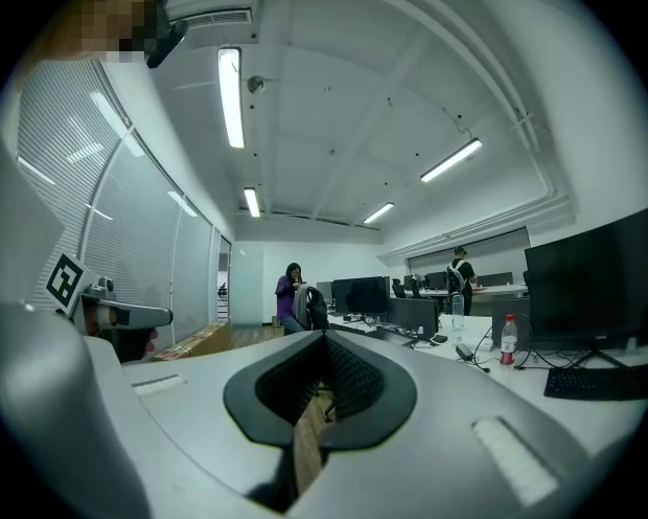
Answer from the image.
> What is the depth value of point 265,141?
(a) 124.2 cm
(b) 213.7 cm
b
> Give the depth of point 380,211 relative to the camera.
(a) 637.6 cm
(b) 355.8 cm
b
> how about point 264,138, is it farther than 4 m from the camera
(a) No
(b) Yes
a
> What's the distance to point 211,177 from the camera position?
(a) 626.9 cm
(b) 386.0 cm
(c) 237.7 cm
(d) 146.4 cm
c
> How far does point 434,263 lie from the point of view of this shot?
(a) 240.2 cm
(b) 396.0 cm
b
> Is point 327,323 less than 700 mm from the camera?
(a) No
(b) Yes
a
